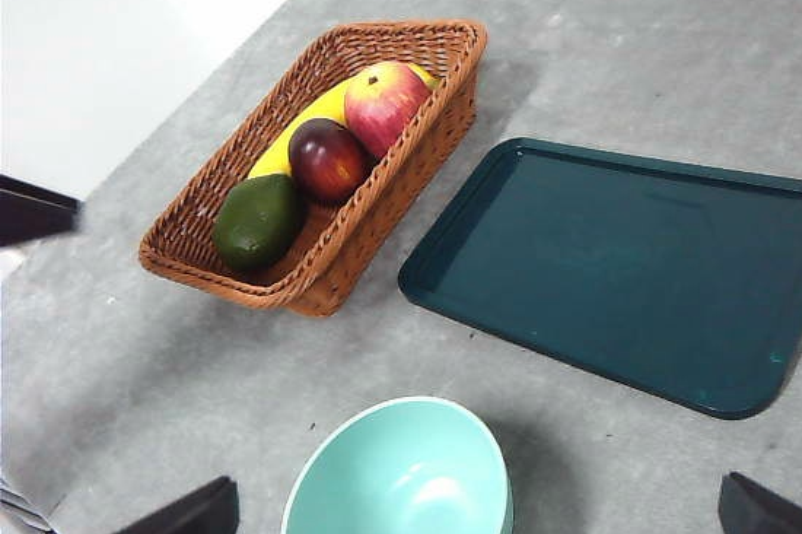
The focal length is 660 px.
On a centred gripper, which side is a bumper pad against the avocado least needed, left or right?
Options: right | left
Answer: right
If each had a box made to fit it snugly and you swapped their boxes, which would not fit in its new box, the dark green tray located at (x=672, y=280) or the avocado?
Options: the dark green tray | the avocado
Answer: the dark green tray
Would a gripper nudging the avocado straight to the image's closest side edge push it left or right?
Options: left | right
Answer: left
With sorted(objs, key=lambda o: o.x), would the dark green tray located at (x=672, y=280) appear before or after a detection at the image's centre column?
Options: before | after
Answer: after
When carrying the dark green tray located at (x=672, y=280) past obstacles, does the arm need less clearance than with the avocado?
Options: no | yes
Answer: no
